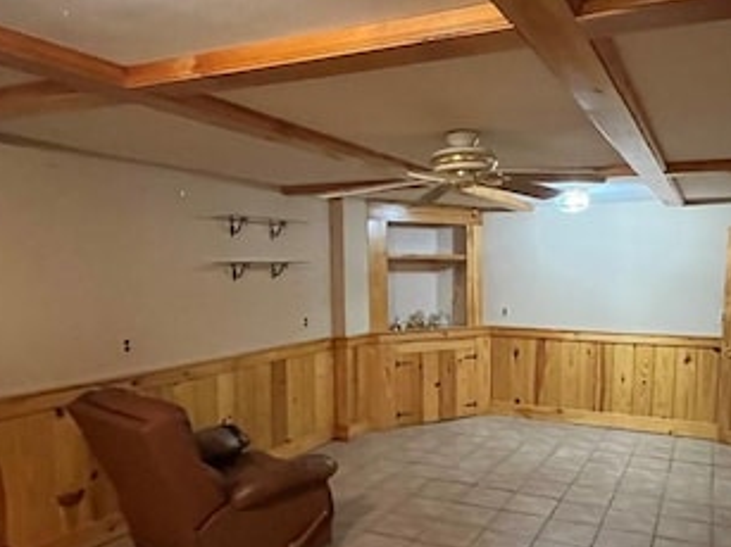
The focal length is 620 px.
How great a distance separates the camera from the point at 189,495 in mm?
2732

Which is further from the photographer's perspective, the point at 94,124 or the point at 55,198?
the point at 55,198

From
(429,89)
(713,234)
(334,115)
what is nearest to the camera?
(429,89)

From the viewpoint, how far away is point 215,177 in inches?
176

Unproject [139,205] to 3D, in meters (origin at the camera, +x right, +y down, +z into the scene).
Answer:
(-1.29, -0.37, 4.00)

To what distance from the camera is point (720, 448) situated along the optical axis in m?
4.76

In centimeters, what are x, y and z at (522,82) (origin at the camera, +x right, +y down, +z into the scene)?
(53, -62, 206)

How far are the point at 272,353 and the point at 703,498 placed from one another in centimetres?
331

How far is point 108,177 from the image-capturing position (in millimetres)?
3847

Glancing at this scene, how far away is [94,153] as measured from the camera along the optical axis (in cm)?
369

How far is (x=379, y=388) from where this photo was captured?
19.0 feet

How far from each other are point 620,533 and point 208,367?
2.87 m

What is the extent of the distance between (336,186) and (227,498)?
257 cm

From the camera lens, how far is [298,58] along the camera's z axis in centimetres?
179

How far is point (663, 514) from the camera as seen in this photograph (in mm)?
3498

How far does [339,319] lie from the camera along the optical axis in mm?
5621

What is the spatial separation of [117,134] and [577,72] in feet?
7.41

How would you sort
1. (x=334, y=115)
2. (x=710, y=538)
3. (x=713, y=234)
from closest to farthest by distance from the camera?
(x=334, y=115)
(x=710, y=538)
(x=713, y=234)

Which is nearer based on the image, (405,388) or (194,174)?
(194,174)

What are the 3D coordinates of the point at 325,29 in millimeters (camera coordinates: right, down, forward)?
(-86, -625, 1736)

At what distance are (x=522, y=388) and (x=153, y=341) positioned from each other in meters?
3.65

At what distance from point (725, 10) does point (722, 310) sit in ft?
14.9

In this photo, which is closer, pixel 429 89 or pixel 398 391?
pixel 429 89
